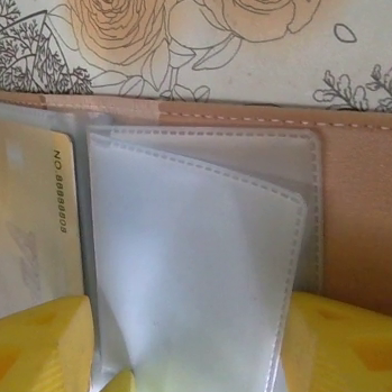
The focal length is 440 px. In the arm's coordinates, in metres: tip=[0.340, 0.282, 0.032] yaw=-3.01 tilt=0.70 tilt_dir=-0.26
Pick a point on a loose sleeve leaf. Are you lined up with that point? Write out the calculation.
Loose sleeve leaf: at (200, 259)
Going straight down, the gripper lands at: (221, 288)
Gap right in the picture: about -0.006 m
Gap up in the picture: about 0.006 m
Picture right, in the arm's axes = (cos(yaw), sin(yaw)) = (cos(-3.01), sin(-3.01)) = (-0.991, -0.131)
Picture up, in the arm's axes = (-sin(yaw), cos(yaw)) = (0.131, -0.991)
Move = gap right * picture right + gap up * picture up = -0.006 * (-0.991, -0.131) + 0.006 * (0.131, -0.991) = (0.007, -0.005) m
New position = tip + move = (0.340, 0.282) + (0.007, -0.005) = (0.347, 0.277) m
Distance to move = sqrt(0.007^2 + (-0.005)^2) = 0.009 m
Lined up (within 0.02 m)? 0.009 < 0.02, so yes
